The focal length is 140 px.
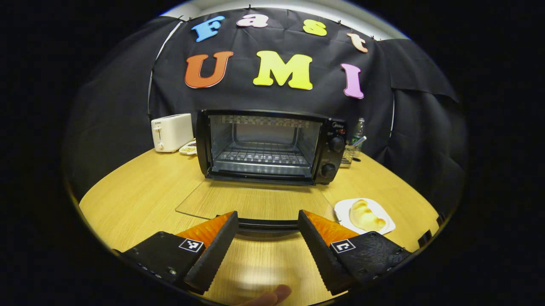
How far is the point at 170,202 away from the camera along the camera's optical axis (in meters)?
0.212

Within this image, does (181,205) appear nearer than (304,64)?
Yes

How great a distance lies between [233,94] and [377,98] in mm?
899

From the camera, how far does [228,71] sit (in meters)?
0.577

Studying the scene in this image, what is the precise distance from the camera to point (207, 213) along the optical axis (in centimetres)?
21.0

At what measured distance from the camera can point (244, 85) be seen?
0.616 metres

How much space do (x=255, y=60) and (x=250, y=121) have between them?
0.605m

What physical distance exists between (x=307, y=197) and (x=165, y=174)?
386mm

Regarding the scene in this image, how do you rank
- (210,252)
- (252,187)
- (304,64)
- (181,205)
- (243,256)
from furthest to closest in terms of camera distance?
(304,64)
(252,187)
(181,205)
(243,256)
(210,252)

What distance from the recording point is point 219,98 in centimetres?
63.3

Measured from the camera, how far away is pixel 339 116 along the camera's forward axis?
69.0 centimetres

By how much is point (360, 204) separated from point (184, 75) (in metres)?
1.014

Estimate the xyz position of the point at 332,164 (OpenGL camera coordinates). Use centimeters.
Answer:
(13.8, -2.1, -28.1)

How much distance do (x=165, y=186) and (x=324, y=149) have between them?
38.3cm

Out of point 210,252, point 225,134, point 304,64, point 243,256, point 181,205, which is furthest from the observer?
point 304,64

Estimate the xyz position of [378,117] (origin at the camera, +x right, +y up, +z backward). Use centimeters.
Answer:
(69.5, 28.8, -63.8)

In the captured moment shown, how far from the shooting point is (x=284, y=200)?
0.264 metres

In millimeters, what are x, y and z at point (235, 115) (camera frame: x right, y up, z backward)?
(-69, 88, -245)

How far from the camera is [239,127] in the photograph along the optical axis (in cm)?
46.1

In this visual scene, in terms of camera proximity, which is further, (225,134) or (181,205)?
(225,134)

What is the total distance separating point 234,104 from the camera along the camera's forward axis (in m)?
0.652

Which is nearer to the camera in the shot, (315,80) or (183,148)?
(183,148)

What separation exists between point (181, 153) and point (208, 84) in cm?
46.3
